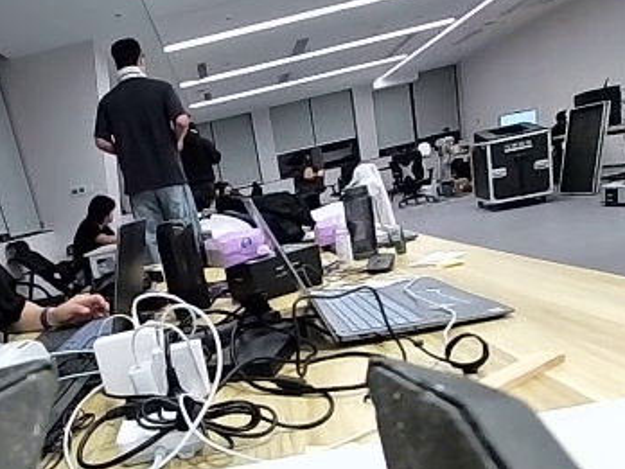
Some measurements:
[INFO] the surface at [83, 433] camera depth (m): 0.586
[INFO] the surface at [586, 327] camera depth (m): 0.732
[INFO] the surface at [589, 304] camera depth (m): 0.823
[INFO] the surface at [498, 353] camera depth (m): 0.684
